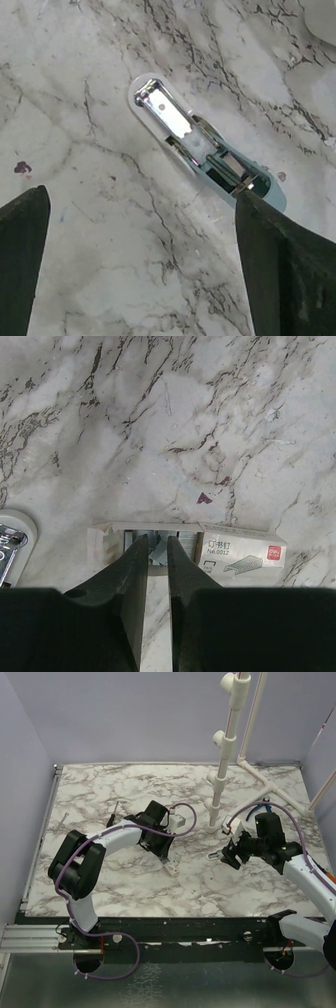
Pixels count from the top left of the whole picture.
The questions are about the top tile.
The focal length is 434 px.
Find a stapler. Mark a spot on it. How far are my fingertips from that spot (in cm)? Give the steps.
Where the fingertips would meet: at (139, 202), depth: about 14.9 cm
Stapler: at (203, 148), depth: about 24.1 cm
Ahead = object depth - fingertip depth = 24.1 - 14.9 = 9.2 cm
Right of the fingertips: about 3.2 cm
Down from the fingertips: about -1.8 cm
Total distance = sqrt(ahead^2 + right^2 + down^2) = sqrt(9.2^2 + 3.2^2 + (-1.8)^2) = 9.9 cm
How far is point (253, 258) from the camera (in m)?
0.121
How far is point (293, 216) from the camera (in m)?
0.265
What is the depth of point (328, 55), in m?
0.268
